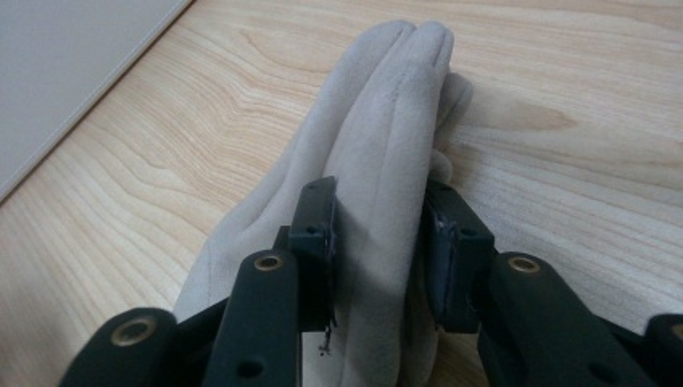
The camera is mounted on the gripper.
Find a glove. Give the pixel, then the depth in mm. column 393, row 104, 87 millimetres
